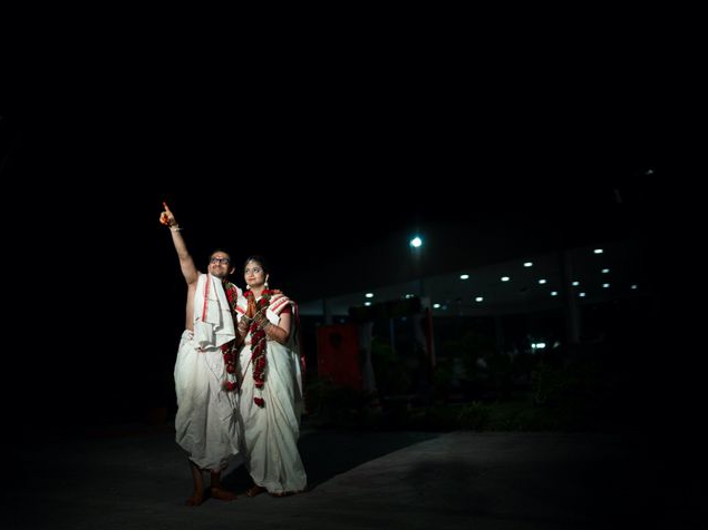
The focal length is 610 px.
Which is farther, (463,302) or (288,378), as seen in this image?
(463,302)

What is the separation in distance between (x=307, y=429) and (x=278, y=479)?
5739mm

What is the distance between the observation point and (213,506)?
462 centimetres

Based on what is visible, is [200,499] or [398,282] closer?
[200,499]

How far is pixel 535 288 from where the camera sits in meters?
24.3

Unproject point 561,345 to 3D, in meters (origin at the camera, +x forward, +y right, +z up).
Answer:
(15.93, 5.42, -2.11)

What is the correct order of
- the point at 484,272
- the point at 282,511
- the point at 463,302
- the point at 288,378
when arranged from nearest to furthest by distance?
the point at 282,511, the point at 288,378, the point at 484,272, the point at 463,302

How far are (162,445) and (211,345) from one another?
5045mm

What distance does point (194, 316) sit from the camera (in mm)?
4874

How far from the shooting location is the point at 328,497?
475 centimetres

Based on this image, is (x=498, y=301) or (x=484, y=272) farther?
(x=498, y=301)

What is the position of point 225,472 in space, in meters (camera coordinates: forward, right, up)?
(6.34, -1.33, -2.16)

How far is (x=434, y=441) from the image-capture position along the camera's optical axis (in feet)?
25.7

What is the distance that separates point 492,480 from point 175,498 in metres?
2.64

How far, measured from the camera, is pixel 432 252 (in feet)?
58.3

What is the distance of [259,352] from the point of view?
506 cm

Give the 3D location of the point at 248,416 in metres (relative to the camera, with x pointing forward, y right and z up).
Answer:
(5.03, -0.87, -1.26)

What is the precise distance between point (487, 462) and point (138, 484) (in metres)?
3.38

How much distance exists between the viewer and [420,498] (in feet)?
14.6

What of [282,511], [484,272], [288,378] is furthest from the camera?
[484,272]

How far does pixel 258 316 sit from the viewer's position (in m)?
5.08

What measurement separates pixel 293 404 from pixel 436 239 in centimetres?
1299

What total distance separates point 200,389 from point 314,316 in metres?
25.5
